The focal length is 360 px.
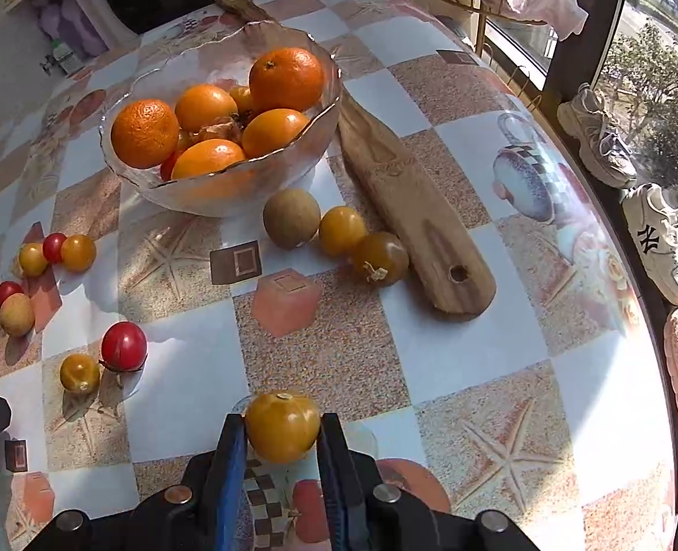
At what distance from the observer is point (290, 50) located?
0.158m

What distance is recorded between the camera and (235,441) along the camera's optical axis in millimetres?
94

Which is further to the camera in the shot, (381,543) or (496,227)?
(496,227)

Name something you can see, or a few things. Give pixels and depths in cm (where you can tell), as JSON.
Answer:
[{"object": "yellow cherry tomato", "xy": [282, 425], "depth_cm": 10.3}, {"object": "glass bowl", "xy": [318, 126]}, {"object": "brown fruit", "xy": [291, 217], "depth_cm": 14.9}, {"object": "wooden paddle board", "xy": [412, 208], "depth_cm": 16.1}]

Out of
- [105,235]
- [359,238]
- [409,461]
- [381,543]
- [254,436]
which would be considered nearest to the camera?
[381,543]

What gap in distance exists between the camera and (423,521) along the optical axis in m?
0.063

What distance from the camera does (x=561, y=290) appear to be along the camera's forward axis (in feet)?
0.467

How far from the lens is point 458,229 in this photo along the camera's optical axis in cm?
15.5

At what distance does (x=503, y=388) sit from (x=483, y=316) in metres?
0.031

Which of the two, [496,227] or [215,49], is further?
[215,49]

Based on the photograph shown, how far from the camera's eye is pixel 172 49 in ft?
0.912

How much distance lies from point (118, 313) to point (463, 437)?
0.564ft

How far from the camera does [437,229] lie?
0.511ft

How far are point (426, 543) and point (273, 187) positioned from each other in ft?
0.462

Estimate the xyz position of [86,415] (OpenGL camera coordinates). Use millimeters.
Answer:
(-125, -67, -138)

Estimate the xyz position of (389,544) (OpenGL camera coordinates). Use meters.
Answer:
(0.013, -0.055, -0.061)

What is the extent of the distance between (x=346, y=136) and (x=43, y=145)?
0.288 meters

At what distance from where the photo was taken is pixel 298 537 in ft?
0.371
